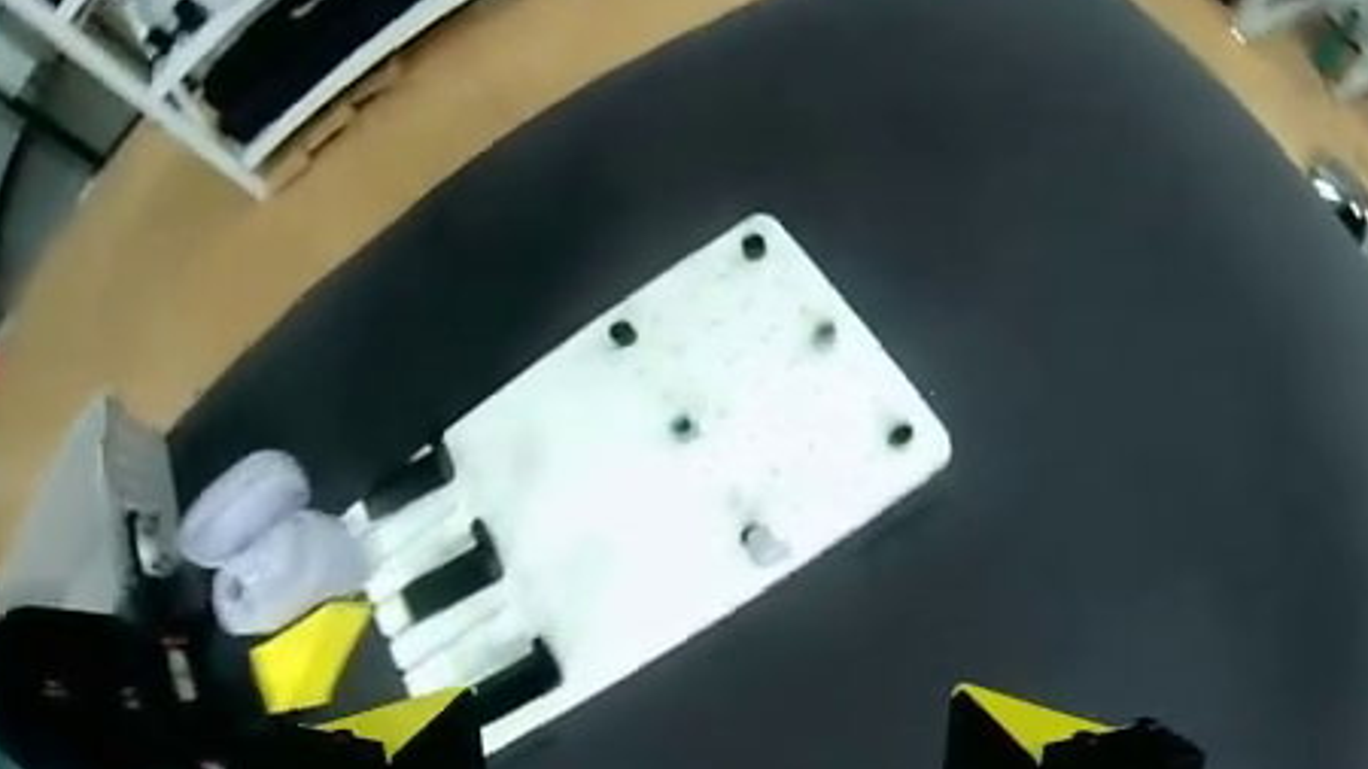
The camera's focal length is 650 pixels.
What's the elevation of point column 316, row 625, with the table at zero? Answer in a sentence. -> It's 15.5 centimeters up.
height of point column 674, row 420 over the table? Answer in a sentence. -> It's 1.6 centimeters up.
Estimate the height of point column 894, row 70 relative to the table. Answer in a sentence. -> It's 0.0 centimeters up.
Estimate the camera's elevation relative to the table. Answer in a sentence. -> It's 29.4 centimeters up.
